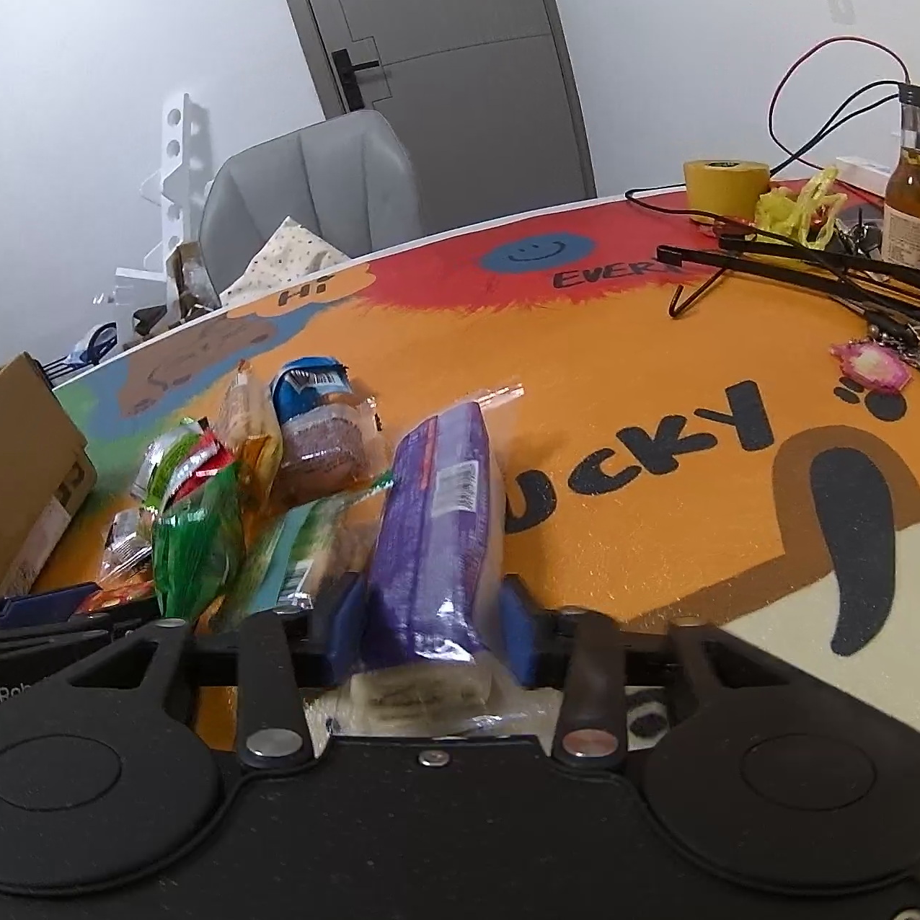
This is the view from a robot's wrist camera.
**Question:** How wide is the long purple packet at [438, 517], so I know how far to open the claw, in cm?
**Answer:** about 3.5 cm

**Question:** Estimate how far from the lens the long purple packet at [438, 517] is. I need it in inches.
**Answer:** about 5.8 in

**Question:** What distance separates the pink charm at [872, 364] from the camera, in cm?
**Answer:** about 20.4 cm

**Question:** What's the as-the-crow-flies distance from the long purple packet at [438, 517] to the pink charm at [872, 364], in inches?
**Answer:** about 9.4 in

